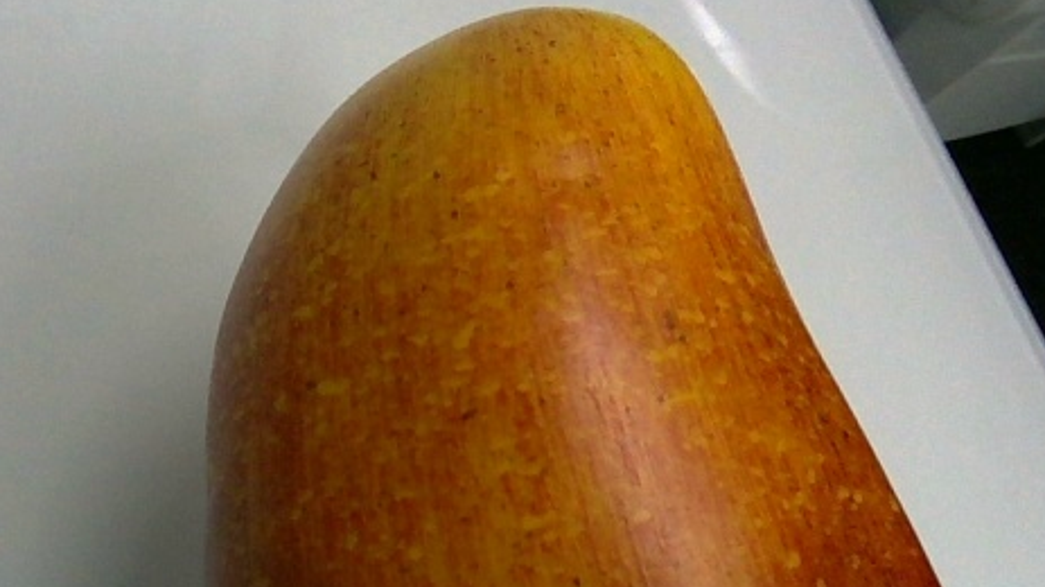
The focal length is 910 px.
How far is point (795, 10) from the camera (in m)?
0.207
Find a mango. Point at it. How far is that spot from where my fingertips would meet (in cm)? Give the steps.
Where the fingertips would meet: at (553, 572), depth ≈ 10.0 cm
Mango: at (565, 482), depth ≈ 5.9 cm
Forward = object depth − fingertip depth = 5.9 − 10.0 = -4.1 cm
Right of the fingertips ≈ -0.3 cm
Down from the fingertips ≈ -1.5 cm
Distance = √(forward² + right² + down²) = √((-4.1)² + (-0.3)² + (-1.5)²) = 4.4 cm
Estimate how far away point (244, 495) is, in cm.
6.7
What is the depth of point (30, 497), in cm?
11.2
